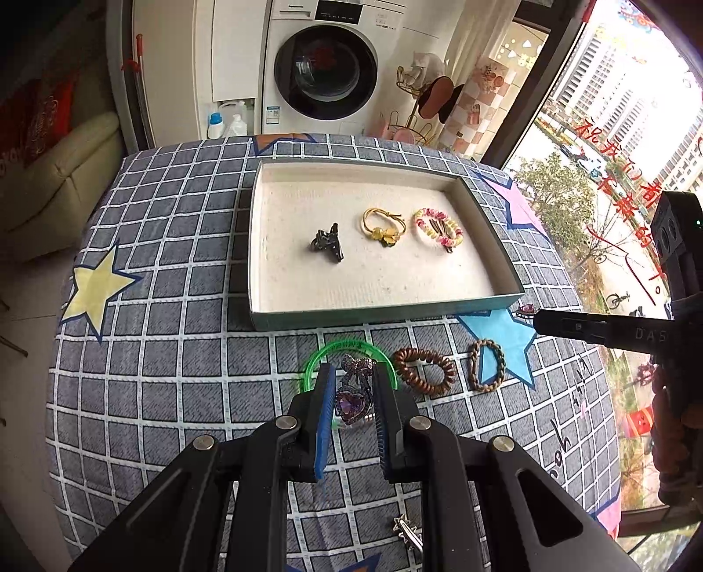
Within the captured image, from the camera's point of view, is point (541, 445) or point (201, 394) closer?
point (201, 394)

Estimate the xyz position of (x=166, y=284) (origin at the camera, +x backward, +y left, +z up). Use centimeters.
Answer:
(-22.5, 18.8, 1.7)

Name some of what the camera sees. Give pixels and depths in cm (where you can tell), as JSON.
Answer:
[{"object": "yellow hair tie", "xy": [381, 225]}, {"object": "bunny clip", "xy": [438, 228], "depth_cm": 32.7}, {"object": "green bangle", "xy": [317, 357]}, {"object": "washing machine", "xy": [325, 66]}, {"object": "brown coil tie", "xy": [424, 370]}, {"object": "purple heart brooch", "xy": [352, 398], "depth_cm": 12.3}]

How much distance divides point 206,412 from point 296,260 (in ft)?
0.54

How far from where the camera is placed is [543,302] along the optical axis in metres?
0.32

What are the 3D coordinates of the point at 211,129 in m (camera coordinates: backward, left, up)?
(-0.953, 0.666, 0.803)

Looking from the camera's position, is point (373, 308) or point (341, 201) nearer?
point (373, 308)

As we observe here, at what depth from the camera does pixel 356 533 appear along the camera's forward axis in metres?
0.16

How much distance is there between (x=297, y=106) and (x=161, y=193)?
1.09 m

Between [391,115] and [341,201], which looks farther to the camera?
[391,115]

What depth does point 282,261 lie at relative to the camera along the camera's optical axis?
261 millimetres

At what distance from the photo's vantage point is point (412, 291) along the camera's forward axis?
0.899 feet

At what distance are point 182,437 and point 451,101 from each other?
136.2cm

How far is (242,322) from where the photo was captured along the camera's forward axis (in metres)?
0.23

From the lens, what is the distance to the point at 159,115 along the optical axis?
65.2 centimetres

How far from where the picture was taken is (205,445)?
0.06 meters

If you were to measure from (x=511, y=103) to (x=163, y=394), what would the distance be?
144.2cm

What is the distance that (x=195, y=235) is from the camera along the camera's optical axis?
259 mm
